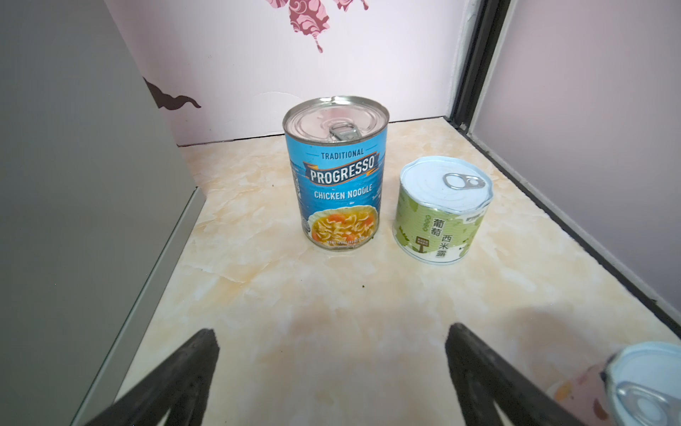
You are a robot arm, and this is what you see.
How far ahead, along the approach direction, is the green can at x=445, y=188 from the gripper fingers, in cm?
The green can at x=445, y=188: 12.2 cm.
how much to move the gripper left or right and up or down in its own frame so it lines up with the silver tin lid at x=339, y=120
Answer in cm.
Shift 1.0 cm to the right and 5.5 cm up.
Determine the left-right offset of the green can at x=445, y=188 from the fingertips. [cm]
9.9 cm to the right or so.
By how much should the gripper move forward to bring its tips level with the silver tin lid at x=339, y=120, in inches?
5.6 in along the approach axis.
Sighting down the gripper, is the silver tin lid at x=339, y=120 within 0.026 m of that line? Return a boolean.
false
